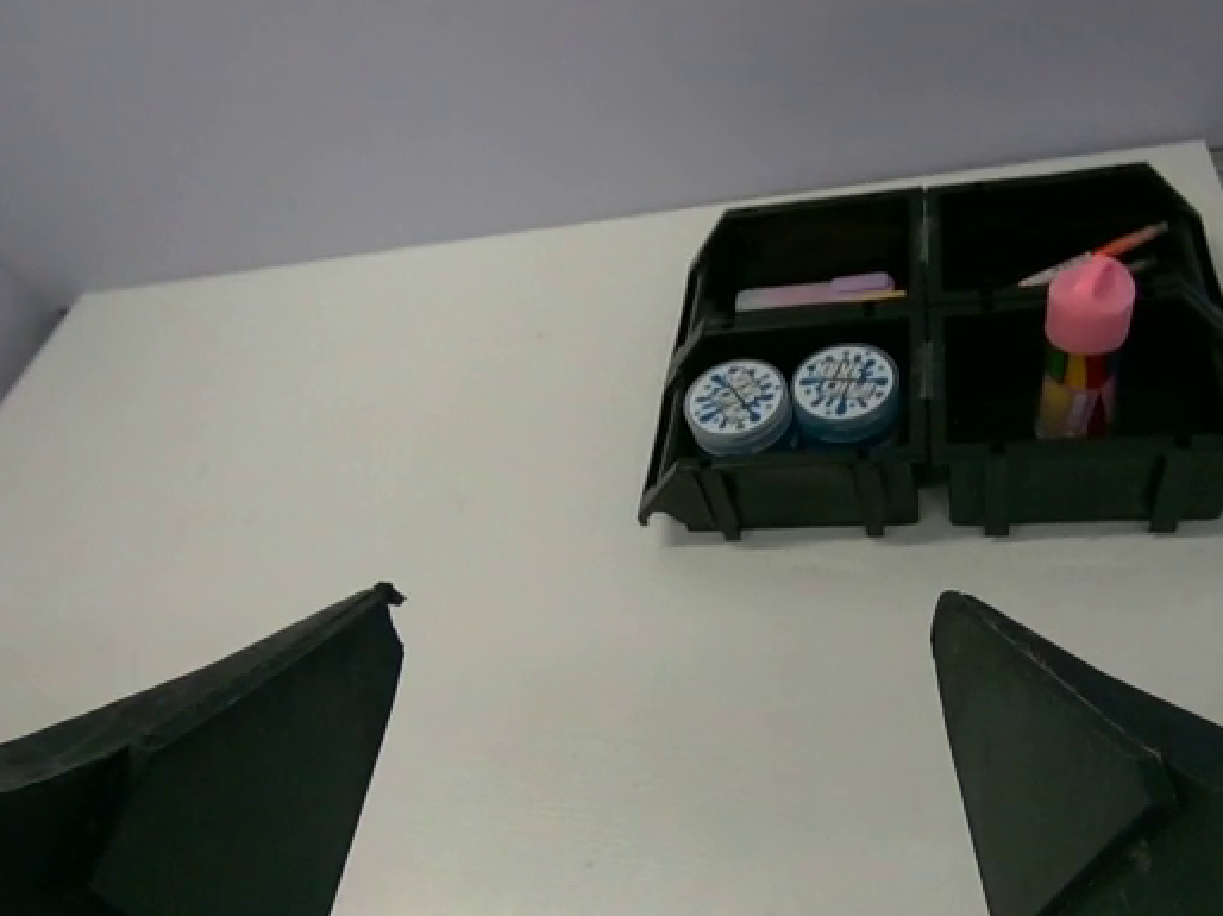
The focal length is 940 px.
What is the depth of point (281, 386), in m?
0.798
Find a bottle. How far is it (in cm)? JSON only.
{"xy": [1088, 322], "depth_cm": 47.6}
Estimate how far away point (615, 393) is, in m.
0.695
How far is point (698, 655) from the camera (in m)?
0.546
